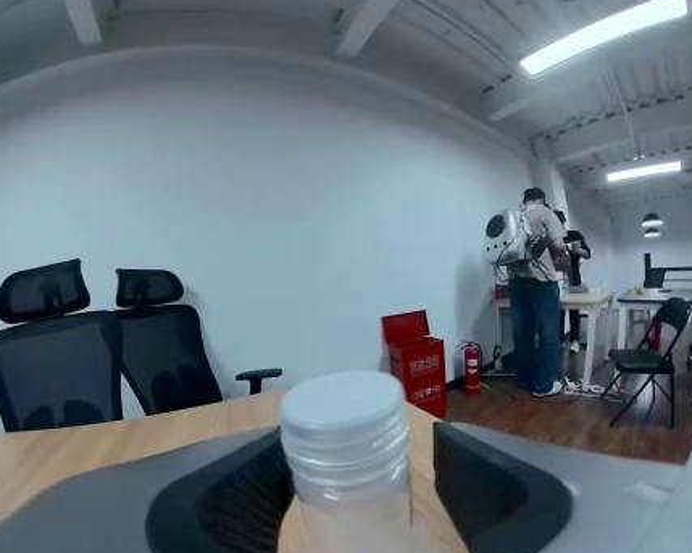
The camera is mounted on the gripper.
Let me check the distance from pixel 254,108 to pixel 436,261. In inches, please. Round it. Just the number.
53

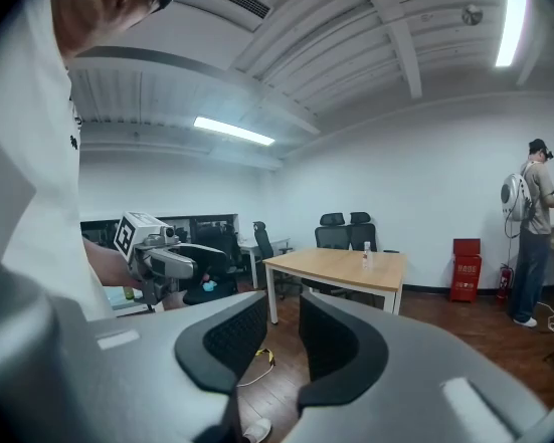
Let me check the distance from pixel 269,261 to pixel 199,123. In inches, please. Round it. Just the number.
56

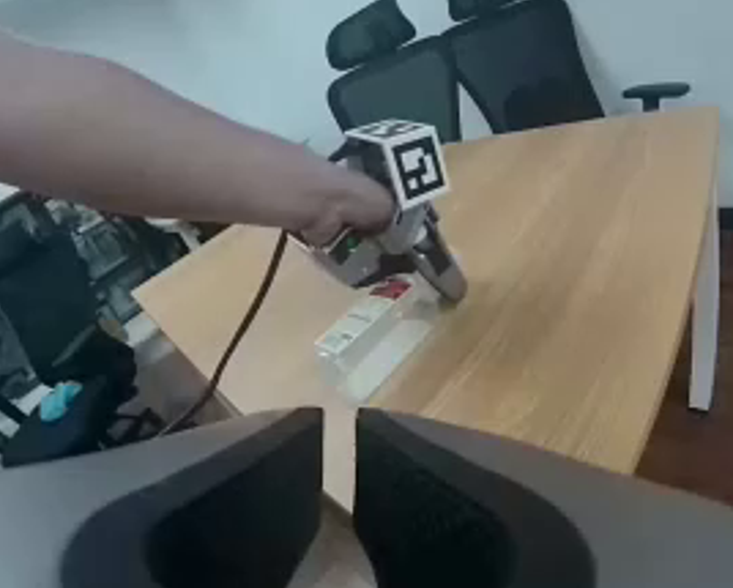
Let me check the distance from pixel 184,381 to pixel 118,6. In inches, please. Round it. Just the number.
85

